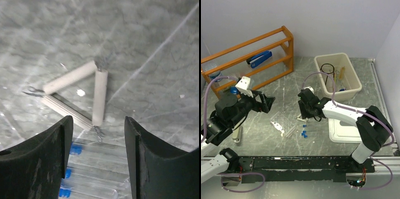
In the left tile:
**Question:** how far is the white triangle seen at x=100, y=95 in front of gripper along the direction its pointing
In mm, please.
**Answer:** 33 millimetres

